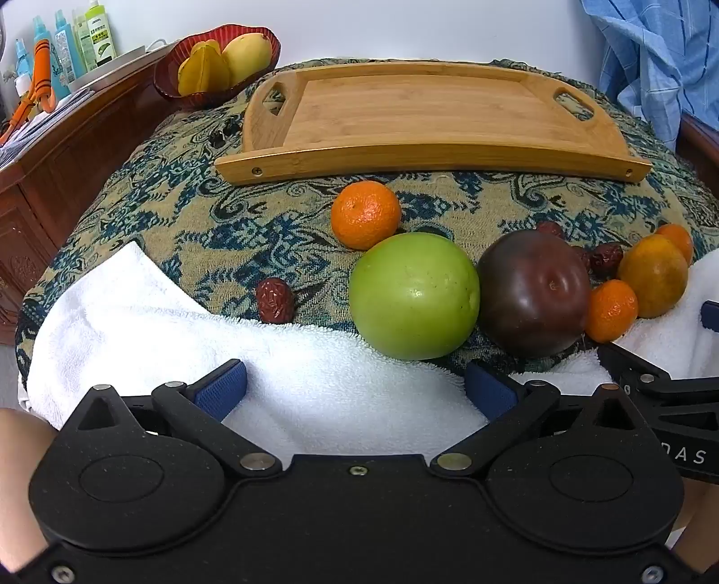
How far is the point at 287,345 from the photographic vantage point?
155mm

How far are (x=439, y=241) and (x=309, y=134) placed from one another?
0.19 meters

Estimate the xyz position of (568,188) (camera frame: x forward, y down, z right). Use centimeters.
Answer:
(22.5, -7.7, 17.1)

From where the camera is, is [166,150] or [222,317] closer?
[222,317]

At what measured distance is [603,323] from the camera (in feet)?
0.47

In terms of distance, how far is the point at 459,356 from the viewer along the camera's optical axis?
0.16 m

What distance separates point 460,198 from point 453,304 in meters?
0.12

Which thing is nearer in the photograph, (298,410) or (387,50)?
(298,410)

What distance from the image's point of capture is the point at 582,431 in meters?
0.06

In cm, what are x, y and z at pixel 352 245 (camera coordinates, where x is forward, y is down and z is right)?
(18.9, -2.2, -0.3)

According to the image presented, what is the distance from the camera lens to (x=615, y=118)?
1.172 ft

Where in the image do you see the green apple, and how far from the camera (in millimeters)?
(414,294), 130 millimeters

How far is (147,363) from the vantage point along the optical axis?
15.1cm

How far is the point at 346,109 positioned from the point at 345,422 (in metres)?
0.29

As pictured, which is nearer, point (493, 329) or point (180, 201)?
point (493, 329)

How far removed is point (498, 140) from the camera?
217 millimetres

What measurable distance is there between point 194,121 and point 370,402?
0.44 m

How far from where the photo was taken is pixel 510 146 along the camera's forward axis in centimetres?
21.4
